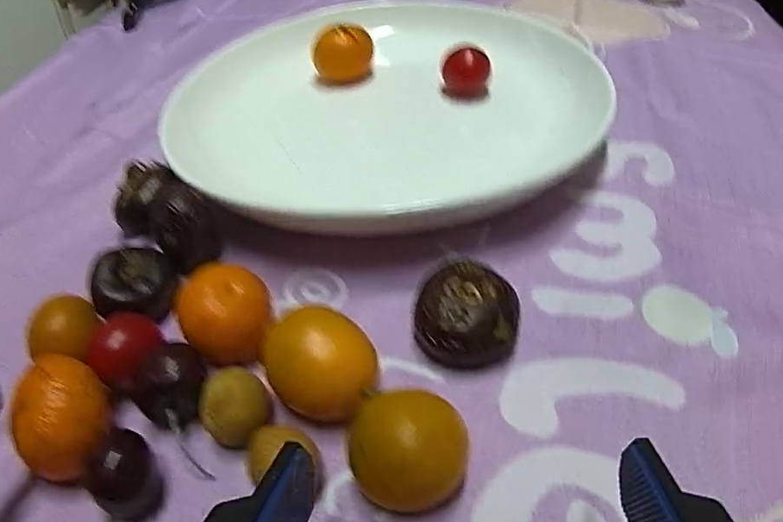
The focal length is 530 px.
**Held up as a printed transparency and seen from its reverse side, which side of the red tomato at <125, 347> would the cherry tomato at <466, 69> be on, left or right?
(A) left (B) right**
(A) left

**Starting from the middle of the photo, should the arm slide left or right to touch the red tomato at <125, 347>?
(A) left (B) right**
(A) left

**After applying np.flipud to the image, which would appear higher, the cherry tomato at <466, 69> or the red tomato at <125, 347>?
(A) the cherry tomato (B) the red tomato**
(B) the red tomato

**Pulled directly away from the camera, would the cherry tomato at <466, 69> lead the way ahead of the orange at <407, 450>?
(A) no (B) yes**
(B) yes

